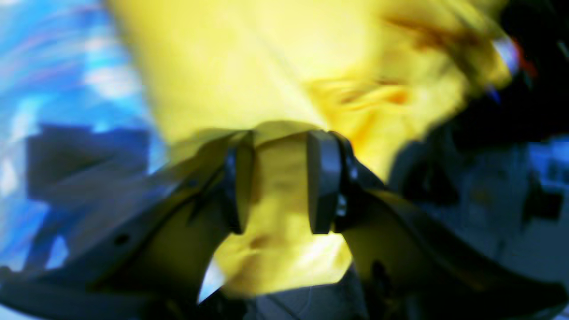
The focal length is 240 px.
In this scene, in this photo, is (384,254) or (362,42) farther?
(362,42)

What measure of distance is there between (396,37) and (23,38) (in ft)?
0.748

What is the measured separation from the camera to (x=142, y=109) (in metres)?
0.116

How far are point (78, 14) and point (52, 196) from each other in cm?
7.8

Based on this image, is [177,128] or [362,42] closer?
[177,128]

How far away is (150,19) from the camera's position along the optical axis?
10.8cm

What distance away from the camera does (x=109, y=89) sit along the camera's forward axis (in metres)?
0.109

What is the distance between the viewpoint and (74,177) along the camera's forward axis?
107 millimetres

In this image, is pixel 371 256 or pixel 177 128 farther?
pixel 177 128

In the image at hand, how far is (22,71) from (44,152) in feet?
0.106

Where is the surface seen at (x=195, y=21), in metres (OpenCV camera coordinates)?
(-0.045, -0.067, 0.115)

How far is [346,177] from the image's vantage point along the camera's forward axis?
0.087 metres

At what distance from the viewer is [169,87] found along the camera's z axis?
4.47 inches

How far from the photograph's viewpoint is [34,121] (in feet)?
0.315

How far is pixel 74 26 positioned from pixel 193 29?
47mm

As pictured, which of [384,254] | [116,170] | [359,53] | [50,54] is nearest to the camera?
[384,254]

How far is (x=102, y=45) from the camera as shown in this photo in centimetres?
10.4

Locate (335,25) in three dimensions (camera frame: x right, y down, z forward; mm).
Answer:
(29, -87, 153)

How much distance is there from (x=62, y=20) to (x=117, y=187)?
0.240 feet

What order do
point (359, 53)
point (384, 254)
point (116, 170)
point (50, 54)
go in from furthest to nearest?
point (359, 53), point (116, 170), point (50, 54), point (384, 254)

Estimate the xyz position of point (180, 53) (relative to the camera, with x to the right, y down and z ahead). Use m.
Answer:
(-0.052, -0.052, 0.114)

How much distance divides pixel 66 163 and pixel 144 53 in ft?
0.197

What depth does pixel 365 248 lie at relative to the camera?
0.276 ft
